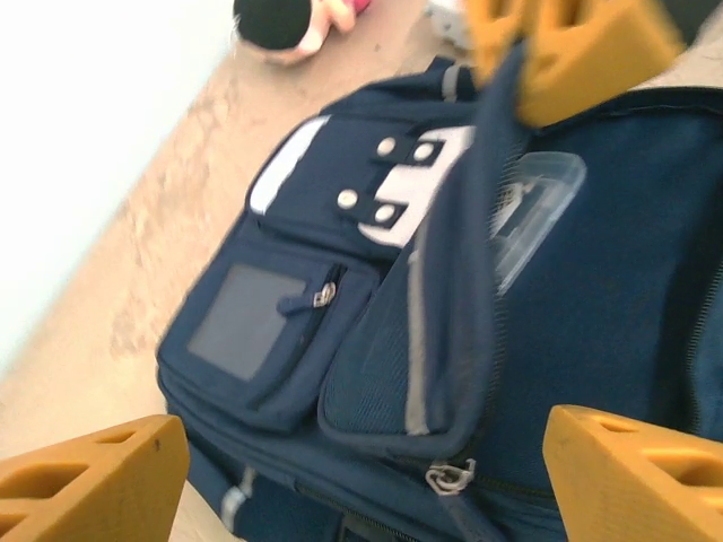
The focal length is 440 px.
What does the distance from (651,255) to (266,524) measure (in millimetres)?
251

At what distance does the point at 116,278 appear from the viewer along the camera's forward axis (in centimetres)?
50.6

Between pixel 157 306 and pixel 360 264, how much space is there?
276 mm

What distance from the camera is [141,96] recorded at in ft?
2.008

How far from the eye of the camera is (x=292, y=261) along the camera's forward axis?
32.1 cm

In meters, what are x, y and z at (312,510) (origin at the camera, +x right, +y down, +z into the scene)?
(-0.026, 0.138, 0.254)

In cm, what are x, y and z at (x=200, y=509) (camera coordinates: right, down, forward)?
(-12.3, 18.7, 34.4)

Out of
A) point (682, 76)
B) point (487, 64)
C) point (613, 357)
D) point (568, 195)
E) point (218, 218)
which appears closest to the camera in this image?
point (487, 64)

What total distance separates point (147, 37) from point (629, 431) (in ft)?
2.325

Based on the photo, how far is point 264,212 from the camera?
0.356 metres

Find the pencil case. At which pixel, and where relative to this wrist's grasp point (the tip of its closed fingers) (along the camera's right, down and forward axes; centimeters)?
[533,209], offset (9.3, -6.8, 14.4)

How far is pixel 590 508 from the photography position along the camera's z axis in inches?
3.03

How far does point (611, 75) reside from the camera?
11.2cm

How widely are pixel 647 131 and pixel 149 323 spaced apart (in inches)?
17.62

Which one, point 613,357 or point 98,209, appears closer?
point 613,357

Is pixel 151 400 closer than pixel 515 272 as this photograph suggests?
No

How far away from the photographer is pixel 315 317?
285 millimetres

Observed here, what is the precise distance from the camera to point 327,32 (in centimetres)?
52.6
